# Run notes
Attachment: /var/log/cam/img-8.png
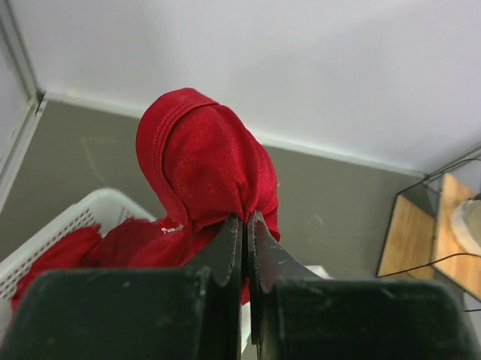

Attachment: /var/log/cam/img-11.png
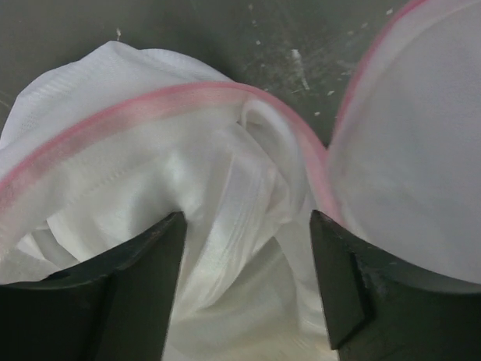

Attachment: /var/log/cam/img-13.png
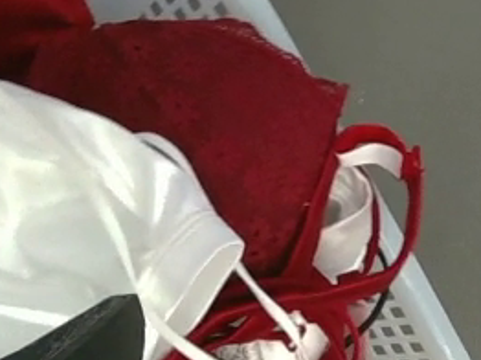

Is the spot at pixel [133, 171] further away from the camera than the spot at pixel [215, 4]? no
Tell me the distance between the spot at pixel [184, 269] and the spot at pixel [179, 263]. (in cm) It comes to 0.3 cm.
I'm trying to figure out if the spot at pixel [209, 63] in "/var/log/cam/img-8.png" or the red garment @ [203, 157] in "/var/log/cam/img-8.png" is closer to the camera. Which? The nearer one is the red garment @ [203, 157] in "/var/log/cam/img-8.png".
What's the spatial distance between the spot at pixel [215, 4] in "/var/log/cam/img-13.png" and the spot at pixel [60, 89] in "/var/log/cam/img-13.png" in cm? Straight line: 8.6 cm.
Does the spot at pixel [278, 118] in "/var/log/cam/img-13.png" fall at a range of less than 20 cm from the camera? no
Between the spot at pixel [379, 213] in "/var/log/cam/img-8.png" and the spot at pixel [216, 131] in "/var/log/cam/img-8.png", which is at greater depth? I'd go with the spot at pixel [379, 213] in "/var/log/cam/img-8.png".
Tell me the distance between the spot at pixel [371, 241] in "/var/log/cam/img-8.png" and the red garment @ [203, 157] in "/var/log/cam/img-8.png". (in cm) Somewhere around 76.0 cm.
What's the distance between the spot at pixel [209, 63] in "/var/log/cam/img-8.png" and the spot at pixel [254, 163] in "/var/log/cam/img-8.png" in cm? roughly 54.6 cm
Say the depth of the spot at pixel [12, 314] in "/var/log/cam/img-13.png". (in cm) Roughly 25.3 cm.
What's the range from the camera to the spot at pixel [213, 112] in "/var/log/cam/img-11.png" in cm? About 14.2 cm.
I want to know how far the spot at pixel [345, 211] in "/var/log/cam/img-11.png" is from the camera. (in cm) The spot at pixel [345, 211] in "/var/log/cam/img-11.png" sits about 22.0 cm away.
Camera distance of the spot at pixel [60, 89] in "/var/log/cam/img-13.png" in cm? Maybe 28.7 cm.
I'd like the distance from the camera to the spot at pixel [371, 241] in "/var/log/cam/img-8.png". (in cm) It's about 78.0 cm away.
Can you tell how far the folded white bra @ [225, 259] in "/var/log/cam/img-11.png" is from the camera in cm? Roughly 14.3 cm from the viewpoint.
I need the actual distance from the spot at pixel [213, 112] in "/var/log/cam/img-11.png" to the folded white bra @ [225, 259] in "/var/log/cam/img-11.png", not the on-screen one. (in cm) Around 6.9 cm, point to point.
